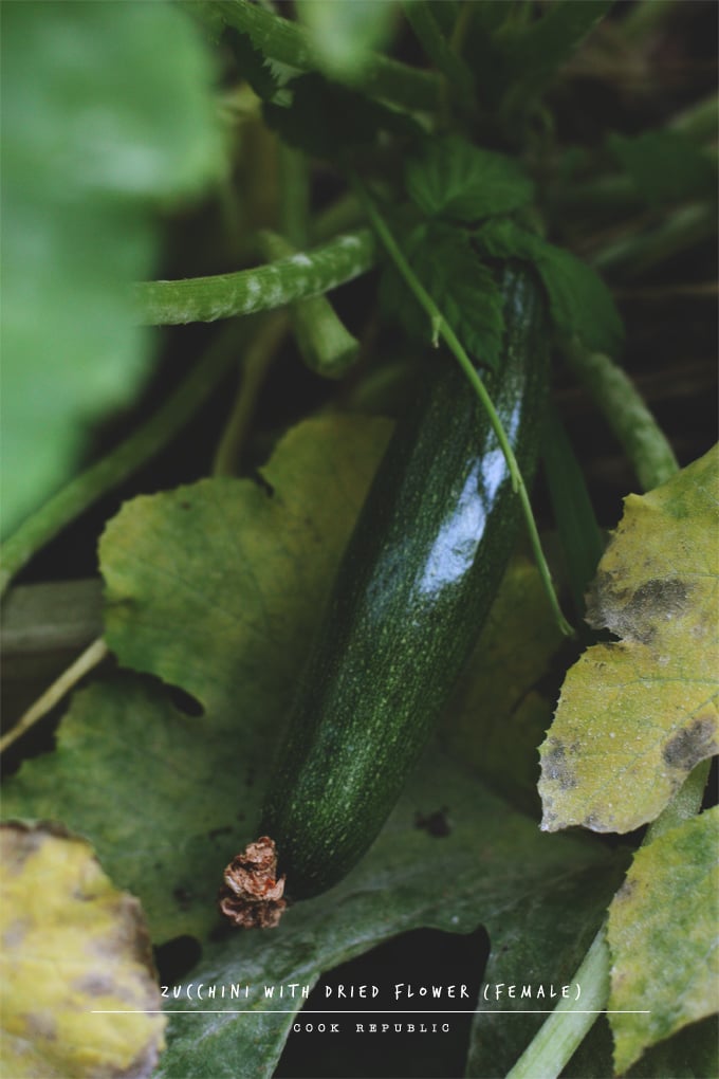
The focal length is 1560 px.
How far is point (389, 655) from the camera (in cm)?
44.9
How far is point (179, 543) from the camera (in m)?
0.51
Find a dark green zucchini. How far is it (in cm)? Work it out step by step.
Position in the image: (407, 601)
Opposite edges: (291, 895), (533, 281)
Size in pixels = √((533 - 291)² + (895 - 281)²) = 660 px
Physical size ≈ 19.3 cm
Distance = focal length × physical size / size in pixels = 1560 × 19.3 / 660 = 45.6 cm
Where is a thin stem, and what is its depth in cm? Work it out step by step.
Position in the image: (478, 387)
Opposite edges: (354, 177), (571, 634)
Size in pixels = √((571 - 354)² + (634 - 177)²) = 506 px
Physical size ≈ 14.8 cm
Distance = focal length × physical size / size in pixels = 1560 × 14.8 / 506 = 45.6 cm
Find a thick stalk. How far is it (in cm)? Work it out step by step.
Position in the image: (256, 285)
Opposite edges: (140, 313), (374, 255)
Size in pixels = √((374 - 140)² + (313 - 255)²) = 241 px
Physical size ≈ 6.9 cm
Distance = focal length × physical size / size in pixels = 1560 × 6.9 / 241 = 44.7 cm
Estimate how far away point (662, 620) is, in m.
0.42
